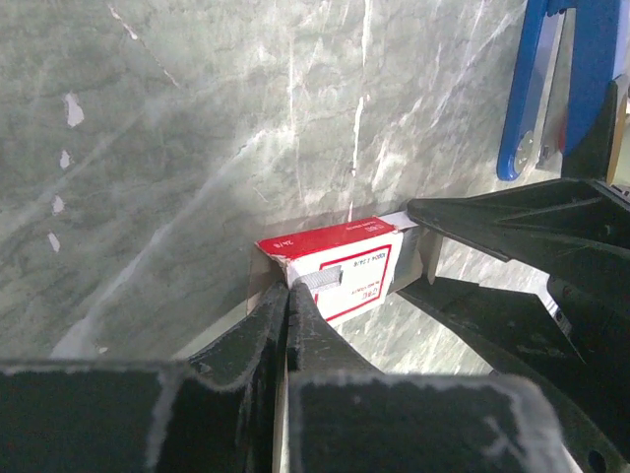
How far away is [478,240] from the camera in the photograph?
0.178m

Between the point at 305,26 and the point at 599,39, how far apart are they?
0.184 meters

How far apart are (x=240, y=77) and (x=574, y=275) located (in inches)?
5.21

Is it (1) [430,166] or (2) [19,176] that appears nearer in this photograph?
(2) [19,176]

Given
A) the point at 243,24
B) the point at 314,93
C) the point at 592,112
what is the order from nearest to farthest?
the point at 243,24 → the point at 314,93 → the point at 592,112

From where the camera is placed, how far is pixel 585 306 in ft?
0.609

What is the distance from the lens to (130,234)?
0.112 metres

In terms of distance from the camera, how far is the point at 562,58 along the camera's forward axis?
0.243 metres

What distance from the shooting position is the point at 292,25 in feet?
0.416

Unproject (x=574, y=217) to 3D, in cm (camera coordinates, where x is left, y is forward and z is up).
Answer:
(-10.8, 17.8, 0.8)

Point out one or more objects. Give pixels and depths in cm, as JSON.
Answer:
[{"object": "stapler", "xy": [596, 59], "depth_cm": 22.9}]

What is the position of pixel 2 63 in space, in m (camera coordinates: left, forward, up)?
(0.060, 0.080, 0.033)

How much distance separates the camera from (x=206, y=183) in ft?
0.405

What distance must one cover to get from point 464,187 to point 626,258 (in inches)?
4.98

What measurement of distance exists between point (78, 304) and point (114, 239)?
0.019 meters

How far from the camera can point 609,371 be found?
165mm

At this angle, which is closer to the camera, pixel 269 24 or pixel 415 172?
pixel 269 24

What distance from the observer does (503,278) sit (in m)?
0.389
